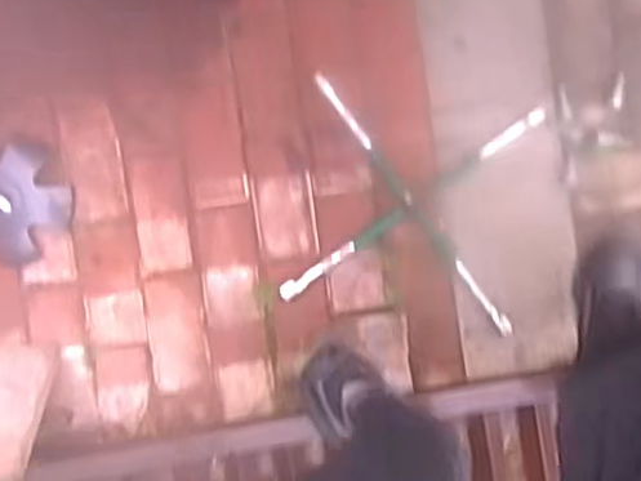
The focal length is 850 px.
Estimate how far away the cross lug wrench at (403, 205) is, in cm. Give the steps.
Opposite edges: (314, 77), (553, 115)
Real span across the view ≈ 37.9 cm
Span in the image = √((553 − 314)² + (115 − 77)²) = 242 px
Distance = focal length × real span / span in the image = 850 × 37.9 / 242 = 133.1 cm
